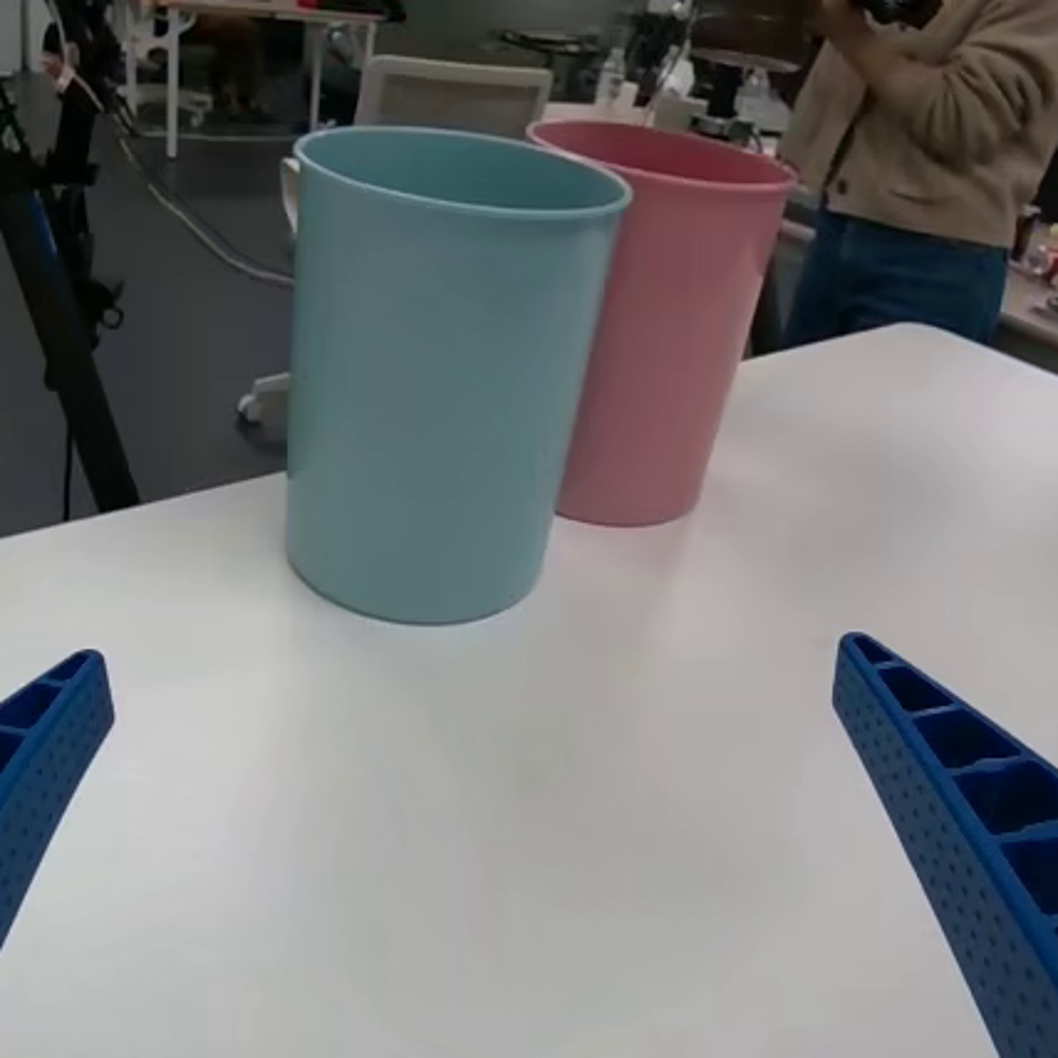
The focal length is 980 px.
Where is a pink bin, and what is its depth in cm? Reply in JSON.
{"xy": [695, 251], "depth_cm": 49.4}
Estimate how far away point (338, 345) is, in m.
0.41
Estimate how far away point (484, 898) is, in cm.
33.7
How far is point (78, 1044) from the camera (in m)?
0.27
